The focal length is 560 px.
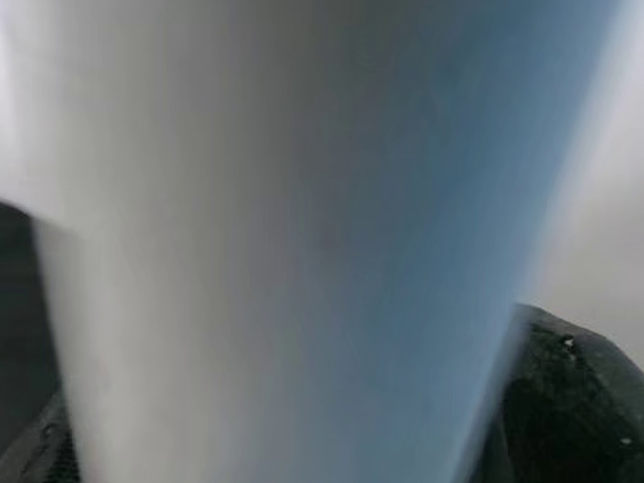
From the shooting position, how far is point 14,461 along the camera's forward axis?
0.06 metres

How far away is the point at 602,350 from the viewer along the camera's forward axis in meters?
0.07

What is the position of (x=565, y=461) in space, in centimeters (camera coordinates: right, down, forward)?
(3.0, 2.8, 7.0)

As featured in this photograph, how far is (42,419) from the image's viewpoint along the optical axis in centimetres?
7.2

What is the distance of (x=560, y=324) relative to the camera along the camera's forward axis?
3.19 inches

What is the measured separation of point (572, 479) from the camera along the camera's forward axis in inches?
2.70

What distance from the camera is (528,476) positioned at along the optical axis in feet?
0.26

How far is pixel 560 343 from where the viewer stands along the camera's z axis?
0.08 m

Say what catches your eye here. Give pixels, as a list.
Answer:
- leg (292, 249)

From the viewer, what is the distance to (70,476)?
0.205 feet
